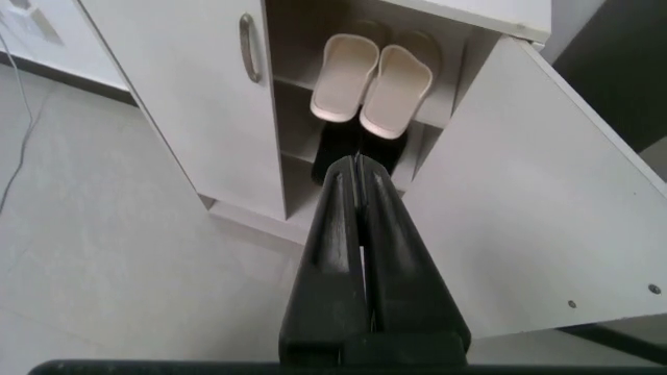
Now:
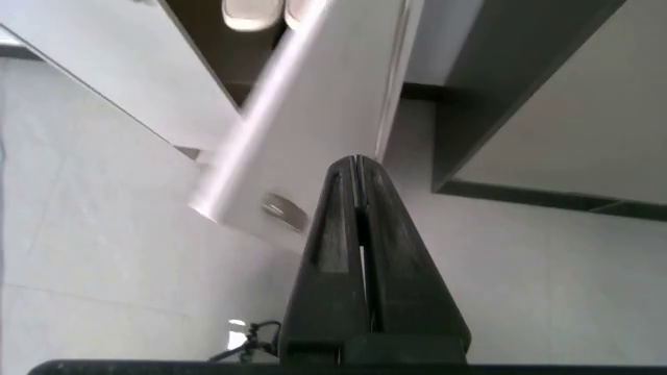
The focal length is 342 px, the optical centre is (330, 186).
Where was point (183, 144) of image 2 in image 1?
[206, 193]
